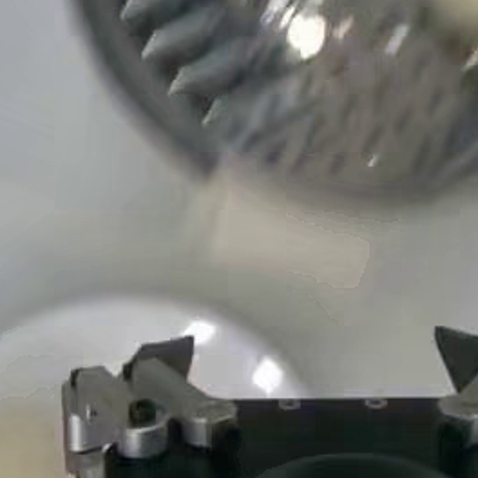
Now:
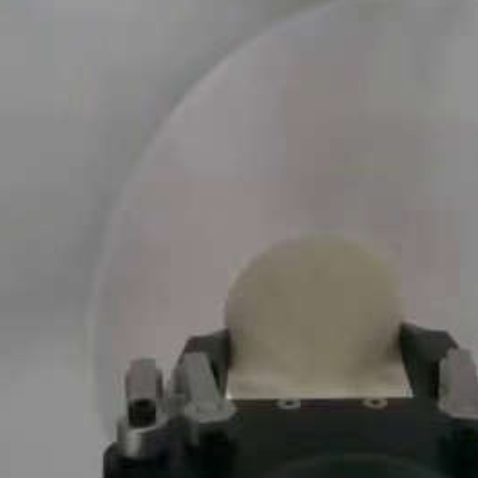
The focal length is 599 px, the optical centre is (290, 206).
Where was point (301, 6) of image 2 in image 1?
[73, 287]
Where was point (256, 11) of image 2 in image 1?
[42, 286]
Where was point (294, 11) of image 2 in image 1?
[67, 289]
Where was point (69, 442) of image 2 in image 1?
out of view
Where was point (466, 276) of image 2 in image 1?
hidden
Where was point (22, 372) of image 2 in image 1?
out of view
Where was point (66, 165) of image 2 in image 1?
out of view
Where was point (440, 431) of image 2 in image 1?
on the gripper
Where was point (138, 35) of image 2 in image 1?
out of view
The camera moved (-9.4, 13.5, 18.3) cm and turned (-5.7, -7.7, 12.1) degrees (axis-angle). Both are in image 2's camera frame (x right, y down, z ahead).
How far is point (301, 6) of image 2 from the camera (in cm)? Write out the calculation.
Same point in image 1: (73, 287)
Lens distortion: small
Corrected for the turn = (73, 287) rotated by (5.7, 7.7, -12.1) degrees = (176, 259)
Parallax in y = 259 - 6 = 253 px
Pixels from centre = 259 - 206 = 53 px
Depth = (focal length * move down - pixels from centre * move ahead) / parallax = (599 * 13.5 - 53 * 18.3) / 253 = (8086.5 - 969.9) / 253 = 7116.6 / 253 = 28.1 cm
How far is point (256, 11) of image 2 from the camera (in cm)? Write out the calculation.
Same point in image 1: (42, 286)
Lens distortion: small
Corrected for the turn = (42, 286) rotated by (5.7, 7.7, -12.1) degrees = (148, 263)
Parallax in y = 263 - 11 = 252 px
Pixels from centre = 263 - 206 = 57 px
Depth = (focal length * move down - pixels from centre * move ahead) / parallax = (599 * 13.5 - 57 * 18.3) / 252 = (8086.5 - 1043.1) / 252 = 7043.4 / 252 = 27.9 cm
